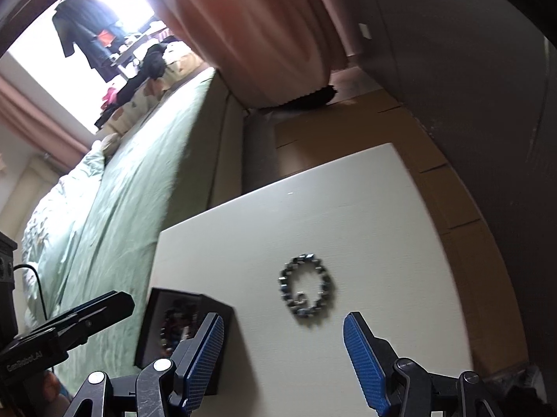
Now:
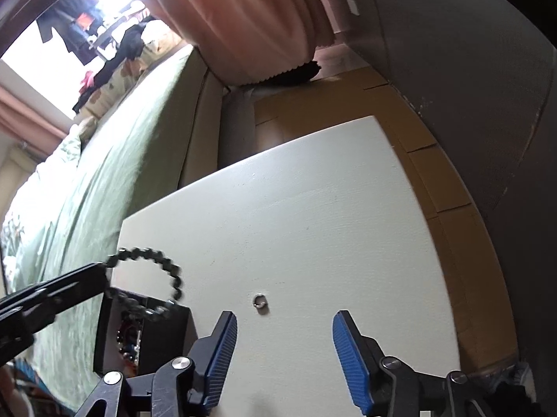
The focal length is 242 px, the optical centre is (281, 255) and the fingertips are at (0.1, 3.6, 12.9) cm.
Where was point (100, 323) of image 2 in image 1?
[144, 321]
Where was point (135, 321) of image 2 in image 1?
[180, 319]
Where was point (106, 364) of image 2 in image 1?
[146, 360]
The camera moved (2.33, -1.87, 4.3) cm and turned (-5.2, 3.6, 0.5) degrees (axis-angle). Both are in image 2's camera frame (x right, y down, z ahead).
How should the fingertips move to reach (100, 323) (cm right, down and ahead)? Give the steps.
In image 1: (144, 321)
Lens distortion: too large to triangulate
Depth ≈ 22.2 cm
Right of the camera ≈ -22.0 cm
Down from the camera ≈ 8.3 cm
From the fingertips = (right, down, depth) - fingertips = (-22.0, 8.3, 22.2) - (0.1, 3.6, 12.9) = (-22.1, 4.7, 9.3) cm
If I closed now, would that point be between the fingertips? no
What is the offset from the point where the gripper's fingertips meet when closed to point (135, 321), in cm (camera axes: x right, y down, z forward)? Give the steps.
In image 1: (180, 319)
Lens distortion: too large to triangulate
Depth ≈ 23.5 cm
Right of the camera ≈ -17.0 cm
Down from the camera ≈ 7.6 cm
From the fingertips = (right, down, depth) - fingertips = (-17.0, 7.6, 23.5) - (0.1, 3.6, 12.9) = (-17.1, 4.0, 10.6) cm
If I closed now, would that point be between the fingertips? no
